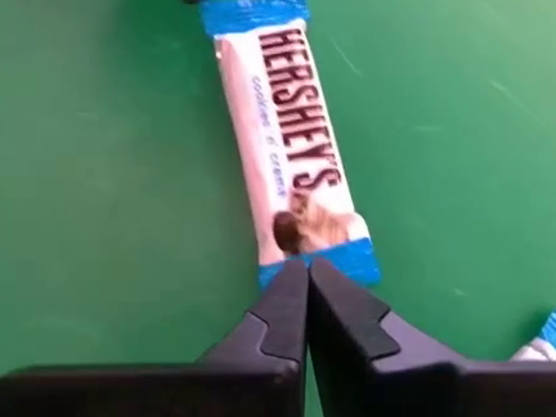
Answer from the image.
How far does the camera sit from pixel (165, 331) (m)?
0.121 m
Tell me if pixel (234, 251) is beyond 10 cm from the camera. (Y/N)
Y
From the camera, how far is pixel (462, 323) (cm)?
12.0 cm
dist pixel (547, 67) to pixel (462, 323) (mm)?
86 mm
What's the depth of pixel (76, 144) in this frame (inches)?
5.1 in
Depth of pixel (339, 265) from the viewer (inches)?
4.5 in
